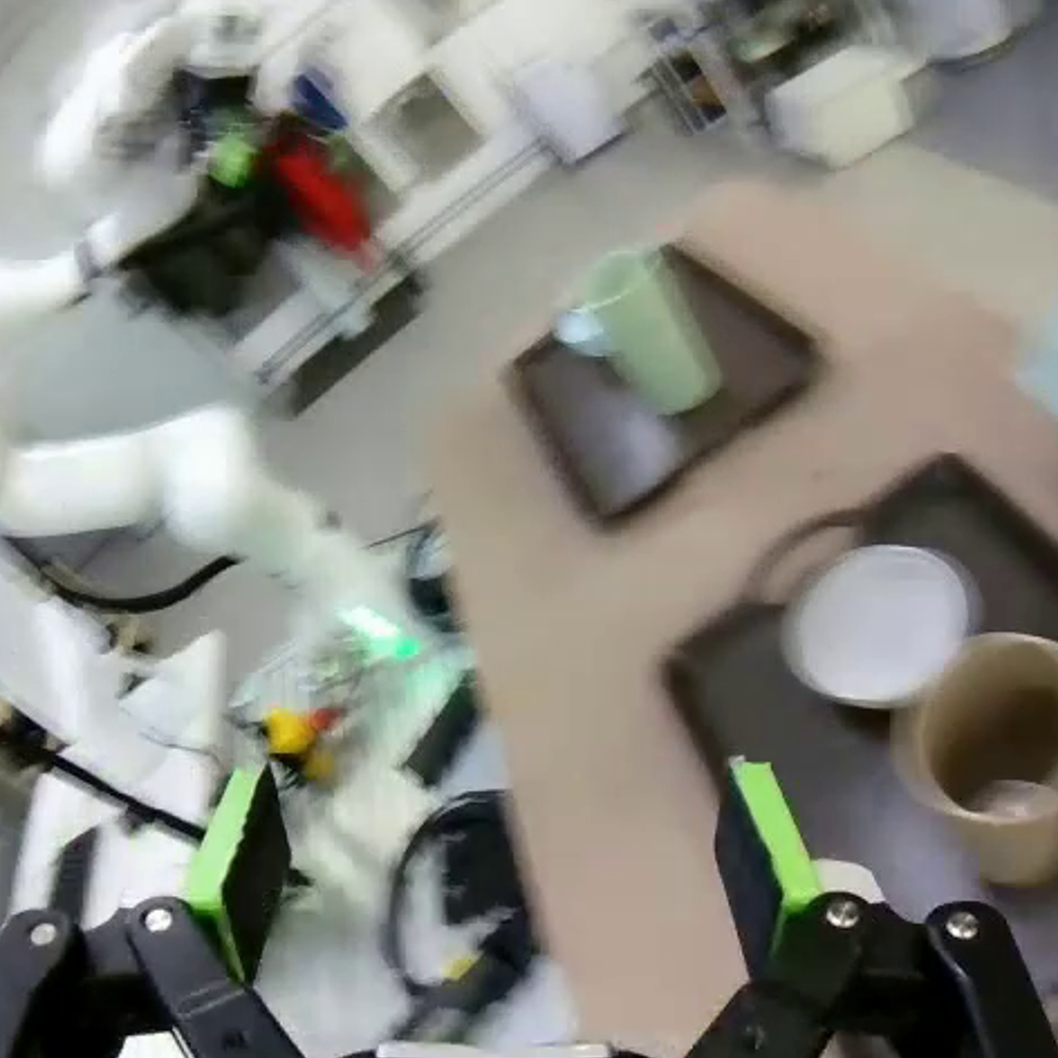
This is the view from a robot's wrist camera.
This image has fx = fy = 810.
**Question:** To place the tan cup @ (1003, 747) at the tall pale green handleless cup @ (660, 350), which direction across the image would it travel, left or right? Format: JSON
**Answer:** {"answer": "left"}

**Question:** Destination is the tan cup @ (1003, 747). Moving the dark brown tray @ (619, 451) there: closer to the camera or farther from the camera? Format: JSON
**Answer:** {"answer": "closer"}

**Question:** Moving the dark brown tray @ (619, 451) horizontally to reach the tan cup @ (1003, 747): right or left? Format: JSON
**Answer:** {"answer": "right"}

**Question:** Tell me whether the tan cup @ (1003, 747) needs to go down or up in the image to reach the dark brown tray @ (619, 451). Format: JSON
**Answer:** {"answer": "up"}

**Question:** in terms of distance from the camera, is the tan cup @ (1003, 747) farther or closer than the tall pale green handleless cup @ (660, 350)? Format: JSON
**Answer:** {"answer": "closer"}

**Question:** To land on the tan cup @ (1003, 747), should the tall pale green handleless cup @ (660, 350) move up or down on screen? Format: JSON
**Answer:** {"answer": "down"}

